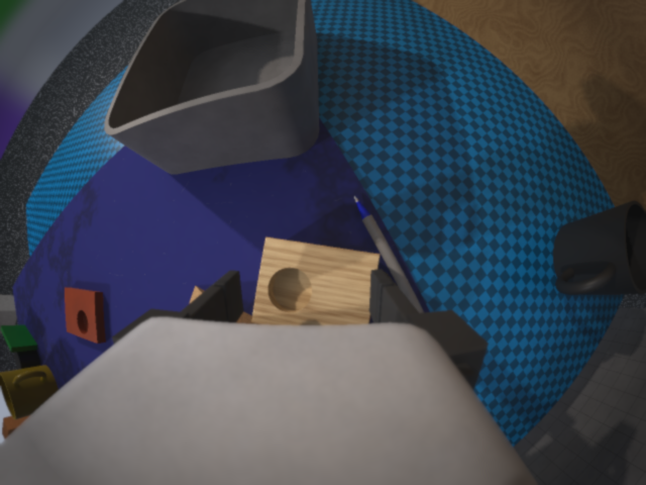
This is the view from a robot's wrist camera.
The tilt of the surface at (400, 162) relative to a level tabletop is 0°.
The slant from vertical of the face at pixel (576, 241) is 0°.
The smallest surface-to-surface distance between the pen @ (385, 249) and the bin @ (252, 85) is 5.9 cm.
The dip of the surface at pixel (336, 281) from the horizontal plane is 0°.
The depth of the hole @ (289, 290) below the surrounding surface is 1.2 cm.
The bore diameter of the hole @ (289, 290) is 2.9 cm.
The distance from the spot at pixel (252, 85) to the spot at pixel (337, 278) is 12.7 cm.
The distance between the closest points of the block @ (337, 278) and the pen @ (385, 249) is 0.5 cm.
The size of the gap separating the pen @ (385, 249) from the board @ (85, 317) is 28.9 cm.
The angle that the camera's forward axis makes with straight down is 10°.
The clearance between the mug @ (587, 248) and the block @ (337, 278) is 15.2 cm.
